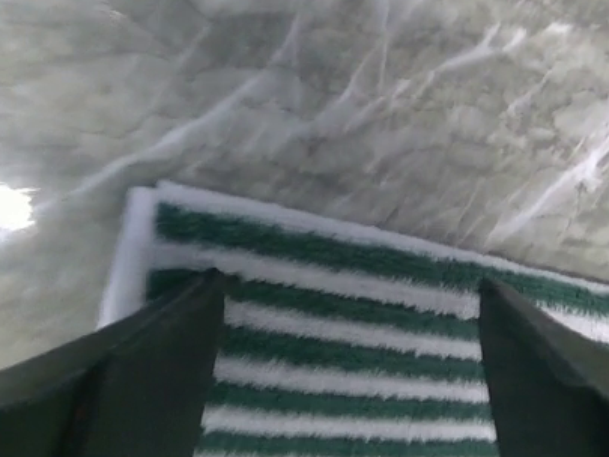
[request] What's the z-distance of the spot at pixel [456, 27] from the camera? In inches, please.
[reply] 6.1 inches from the camera.
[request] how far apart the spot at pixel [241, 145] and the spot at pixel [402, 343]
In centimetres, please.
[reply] The distance is about 8.0 centimetres.
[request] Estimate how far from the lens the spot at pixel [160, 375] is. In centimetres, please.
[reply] 11.5 centimetres.
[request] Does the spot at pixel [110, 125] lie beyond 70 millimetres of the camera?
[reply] Yes.
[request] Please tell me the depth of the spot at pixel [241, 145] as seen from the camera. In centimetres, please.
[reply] Somewhere near 15.2 centimetres.
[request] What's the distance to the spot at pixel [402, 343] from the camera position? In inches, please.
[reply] 7.2 inches, roughly.
